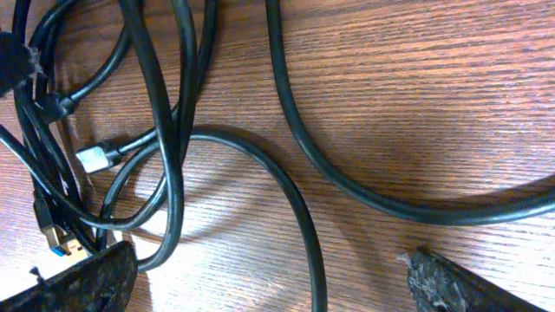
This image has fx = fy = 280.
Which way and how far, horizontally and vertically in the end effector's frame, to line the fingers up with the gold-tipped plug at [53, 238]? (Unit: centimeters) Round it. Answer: Move 13 cm left and 4 cm down.
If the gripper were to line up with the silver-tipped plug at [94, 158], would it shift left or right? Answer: Left, no doubt.
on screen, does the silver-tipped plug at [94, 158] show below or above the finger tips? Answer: In the image, the silver-tipped plug at [94, 158] is above the finger tips.
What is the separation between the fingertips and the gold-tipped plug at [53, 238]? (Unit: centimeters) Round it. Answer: Something like 14 cm.
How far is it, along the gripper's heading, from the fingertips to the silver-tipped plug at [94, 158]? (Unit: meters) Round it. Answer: About 0.07 m along the axis.
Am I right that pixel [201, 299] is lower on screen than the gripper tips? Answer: Yes.
